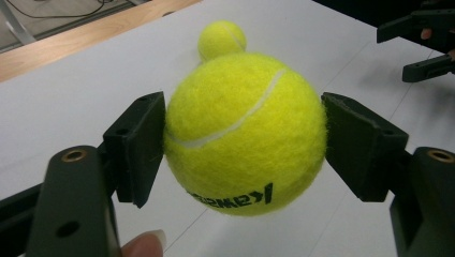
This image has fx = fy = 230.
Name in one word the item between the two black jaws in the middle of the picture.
Ball
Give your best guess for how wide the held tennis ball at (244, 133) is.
2.6 inches
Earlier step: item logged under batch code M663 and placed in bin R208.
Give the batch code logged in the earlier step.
M663
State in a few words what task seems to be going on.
Gripping a tennis ball
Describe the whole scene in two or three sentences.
A black two-jawed gripper holds a yellow-green tennis ball with upside-down lettering above a white surface. A second ball of the same colour rests on the surface behind it. Part of a fingertip shows at the bottom, and more black parts are visible at the upper right.
